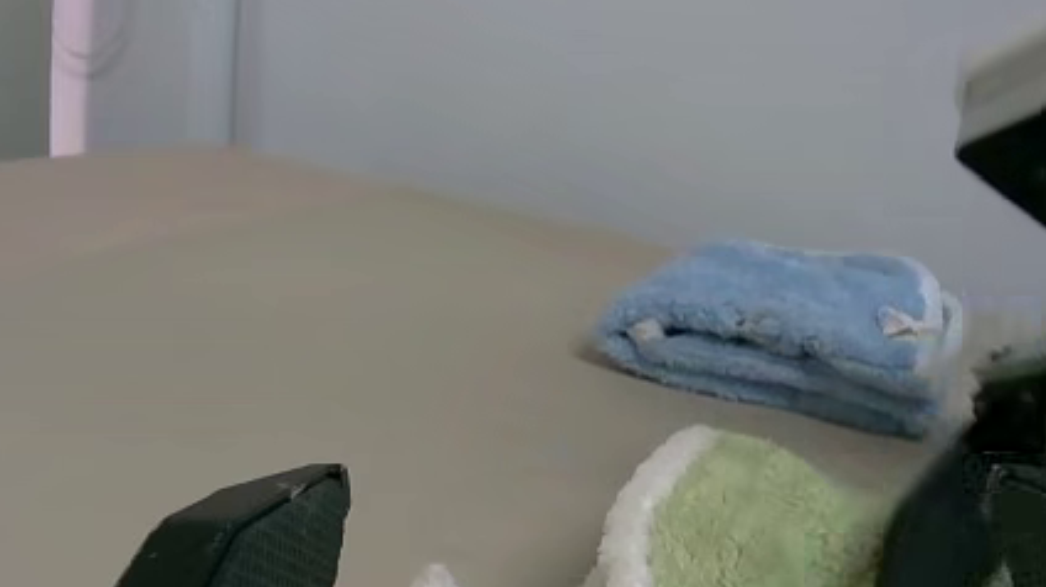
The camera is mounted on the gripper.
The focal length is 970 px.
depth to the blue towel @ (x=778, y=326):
37 cm.
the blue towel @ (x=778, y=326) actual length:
13 cm.
